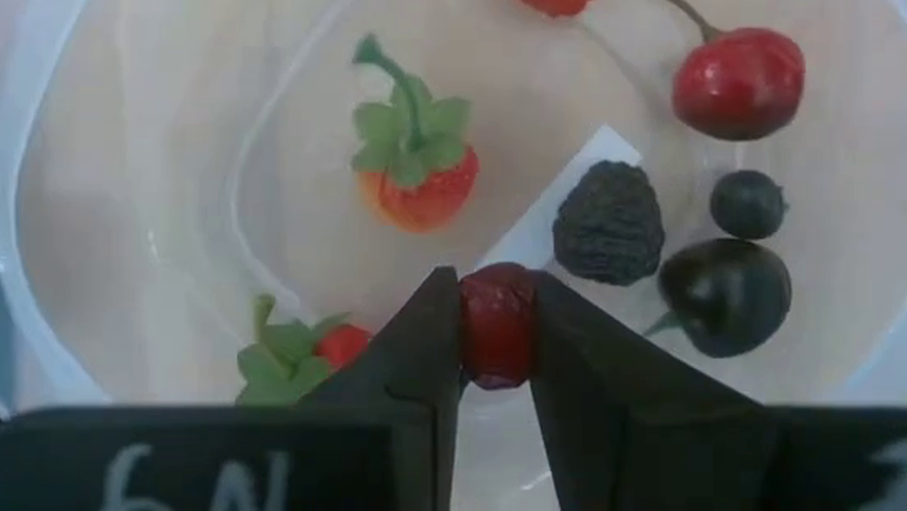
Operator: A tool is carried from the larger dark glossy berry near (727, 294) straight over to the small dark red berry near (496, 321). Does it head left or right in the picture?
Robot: left
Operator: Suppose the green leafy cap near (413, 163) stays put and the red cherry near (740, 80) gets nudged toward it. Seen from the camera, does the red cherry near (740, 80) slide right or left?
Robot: left
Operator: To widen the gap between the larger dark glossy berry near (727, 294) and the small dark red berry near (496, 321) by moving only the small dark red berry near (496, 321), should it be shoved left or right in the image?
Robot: left
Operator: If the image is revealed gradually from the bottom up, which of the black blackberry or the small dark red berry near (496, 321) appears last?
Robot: the black blackberry
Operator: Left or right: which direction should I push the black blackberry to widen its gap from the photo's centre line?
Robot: right
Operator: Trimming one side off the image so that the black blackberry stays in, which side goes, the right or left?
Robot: left
